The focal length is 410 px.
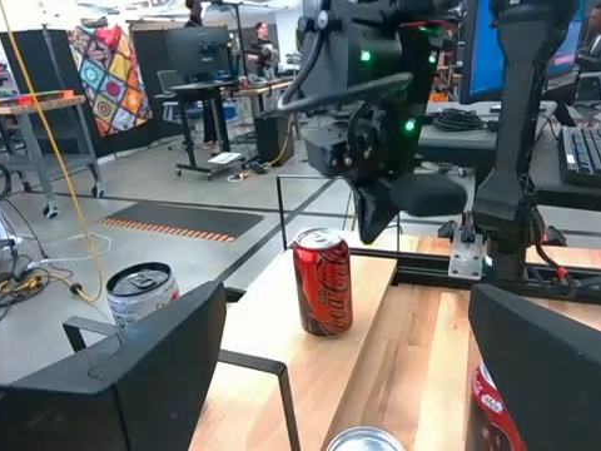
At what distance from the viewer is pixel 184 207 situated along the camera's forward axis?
367.9 cm

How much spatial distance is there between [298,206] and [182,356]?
11.063 feet

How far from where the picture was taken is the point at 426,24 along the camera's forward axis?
13.60 inches

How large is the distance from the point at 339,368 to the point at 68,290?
2.55m

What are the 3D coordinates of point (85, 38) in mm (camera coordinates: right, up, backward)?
(-2464, 2149, -4702)

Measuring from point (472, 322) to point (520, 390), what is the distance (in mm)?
23

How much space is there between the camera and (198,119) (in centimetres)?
495.3

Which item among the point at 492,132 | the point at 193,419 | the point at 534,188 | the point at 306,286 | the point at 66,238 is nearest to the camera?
the point at 193,419

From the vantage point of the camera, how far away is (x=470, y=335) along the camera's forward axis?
533mm

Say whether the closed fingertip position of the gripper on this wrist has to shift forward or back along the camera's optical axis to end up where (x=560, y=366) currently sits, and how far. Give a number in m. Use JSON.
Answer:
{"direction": "back", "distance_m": 0.038}

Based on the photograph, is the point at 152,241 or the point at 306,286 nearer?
the point at 306,286

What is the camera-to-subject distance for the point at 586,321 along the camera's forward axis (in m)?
0.53

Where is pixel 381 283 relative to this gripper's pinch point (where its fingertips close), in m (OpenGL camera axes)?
(0.106, -0.066, -0.484)

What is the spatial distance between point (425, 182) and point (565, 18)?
315mm

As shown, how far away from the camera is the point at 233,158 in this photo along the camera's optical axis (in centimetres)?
443.5

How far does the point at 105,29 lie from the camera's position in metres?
4.84

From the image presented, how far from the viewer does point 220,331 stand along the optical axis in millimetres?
103

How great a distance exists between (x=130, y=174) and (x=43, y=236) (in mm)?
1586

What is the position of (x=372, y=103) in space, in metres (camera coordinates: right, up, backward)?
(0.065, 0.110, -0.364)

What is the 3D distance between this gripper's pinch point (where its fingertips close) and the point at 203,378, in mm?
42

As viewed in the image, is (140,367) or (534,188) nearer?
(140,367)

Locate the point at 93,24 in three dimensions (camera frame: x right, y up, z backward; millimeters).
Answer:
(-2402, 2331, -4747)

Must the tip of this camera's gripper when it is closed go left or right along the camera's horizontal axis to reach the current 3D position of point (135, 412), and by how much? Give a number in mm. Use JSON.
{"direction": "left", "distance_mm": 39}

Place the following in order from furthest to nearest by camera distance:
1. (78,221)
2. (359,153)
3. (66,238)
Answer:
1. (78,221)
2. (66,238)
3. (359,153)

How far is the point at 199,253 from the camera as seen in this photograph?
282.4cm

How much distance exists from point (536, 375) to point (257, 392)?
384mm

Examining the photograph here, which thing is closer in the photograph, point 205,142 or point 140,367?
point 140,367
